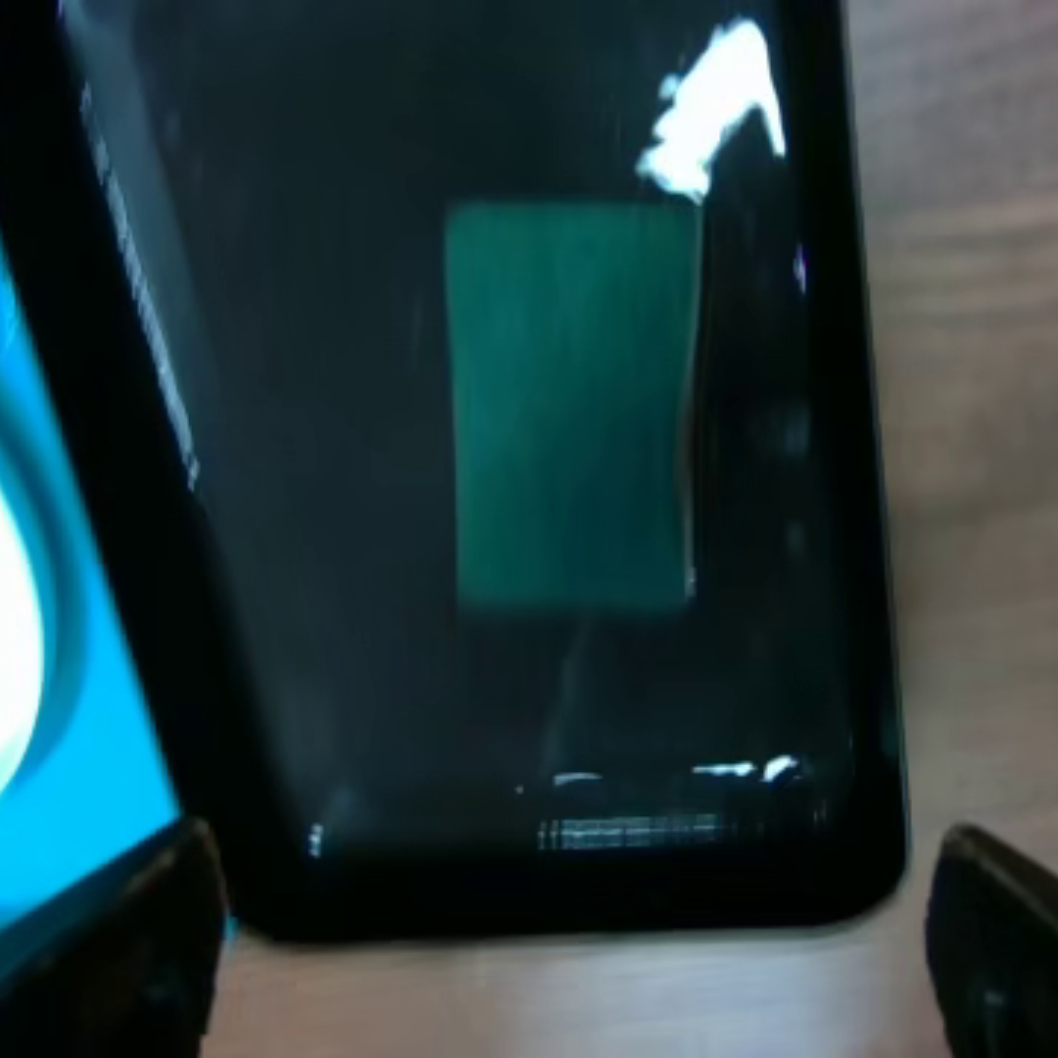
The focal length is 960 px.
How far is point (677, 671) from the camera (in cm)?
26.5
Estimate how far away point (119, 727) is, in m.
0.297
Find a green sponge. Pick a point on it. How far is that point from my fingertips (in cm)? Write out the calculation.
Where the fingertips would meet: at (568, 875), depth ~ 9.5 cm
Green sponge: at (574, 277), depth ~ 20.8 cm
Forward = object depth - fingertip depth = 20.8 - 9.5 = 11.3 cm
Right of the fingertips ~ 0.1 cm
Down from the fingertips ~ -8.9 cm
Distance = sqrt(forward**2 + right**2 + down**2) = sqrt(11.3**2 + 0.1**2 + (-8.9)**2) = 14.4 cm
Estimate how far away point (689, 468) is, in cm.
22.3
